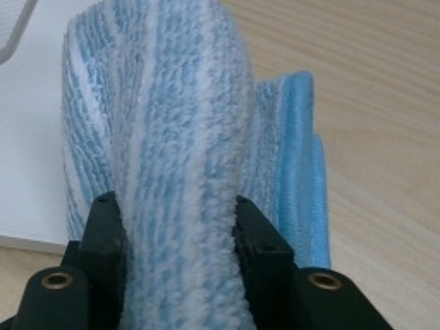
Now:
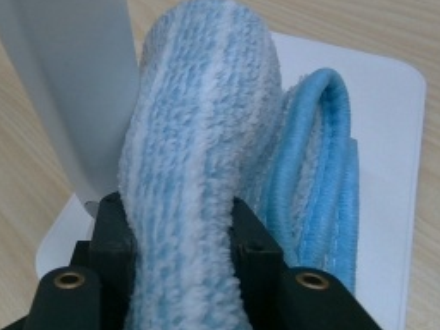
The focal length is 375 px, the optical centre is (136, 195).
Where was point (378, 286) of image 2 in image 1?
hidden
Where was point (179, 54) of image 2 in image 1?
moved
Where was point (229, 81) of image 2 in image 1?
moved
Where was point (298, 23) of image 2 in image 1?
out of view
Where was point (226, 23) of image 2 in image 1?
moved
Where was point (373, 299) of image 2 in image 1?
hidden
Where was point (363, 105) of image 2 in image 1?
hidden
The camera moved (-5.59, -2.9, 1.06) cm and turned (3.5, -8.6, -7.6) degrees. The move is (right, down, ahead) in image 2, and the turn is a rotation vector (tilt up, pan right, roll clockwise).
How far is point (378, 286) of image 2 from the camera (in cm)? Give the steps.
Same point in image 1: hidden, so can't triangulate
Estimated depth: about 13.6 cm
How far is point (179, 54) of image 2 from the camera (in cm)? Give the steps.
Same point in image 1: it moved, so can't triangulate
Estimated depth: about 9.2 cm
